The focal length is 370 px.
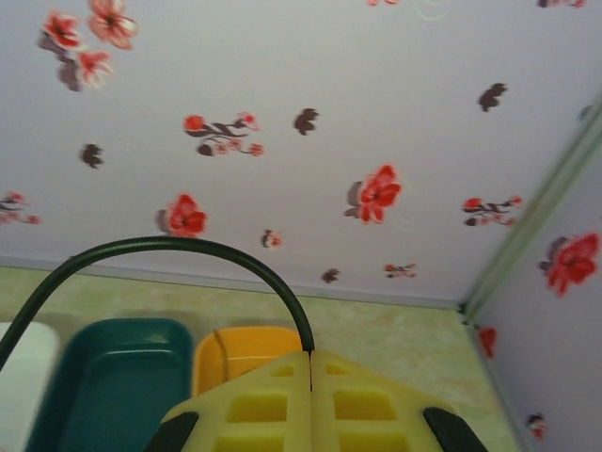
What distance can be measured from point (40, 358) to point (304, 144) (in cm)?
48.5

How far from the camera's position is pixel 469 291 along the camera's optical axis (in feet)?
2.535

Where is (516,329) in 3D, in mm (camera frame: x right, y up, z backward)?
(391, -187, -665)

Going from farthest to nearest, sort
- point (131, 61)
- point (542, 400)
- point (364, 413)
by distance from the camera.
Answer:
point (542, 400)
point (131, 61)
point (364, 413)

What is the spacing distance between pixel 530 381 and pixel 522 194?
0.322 metres

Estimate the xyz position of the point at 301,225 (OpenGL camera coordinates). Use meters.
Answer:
(-0.004, 0.002, -0.652)

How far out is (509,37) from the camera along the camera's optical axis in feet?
1.559

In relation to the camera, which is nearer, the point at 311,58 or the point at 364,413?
the point at 364,413

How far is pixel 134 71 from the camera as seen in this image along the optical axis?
487mm

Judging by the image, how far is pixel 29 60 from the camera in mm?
475

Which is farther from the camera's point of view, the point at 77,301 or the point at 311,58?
the point at 77,301

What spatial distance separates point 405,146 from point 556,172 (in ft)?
0.829

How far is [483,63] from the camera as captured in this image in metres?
0.494

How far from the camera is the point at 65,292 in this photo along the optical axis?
61.4cm

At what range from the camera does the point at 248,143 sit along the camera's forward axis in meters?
0.556

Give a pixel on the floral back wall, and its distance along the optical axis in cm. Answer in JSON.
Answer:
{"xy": [283, 85], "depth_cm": 50.6}

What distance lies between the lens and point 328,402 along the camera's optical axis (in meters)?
0.067

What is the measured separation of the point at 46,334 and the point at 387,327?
541 mm
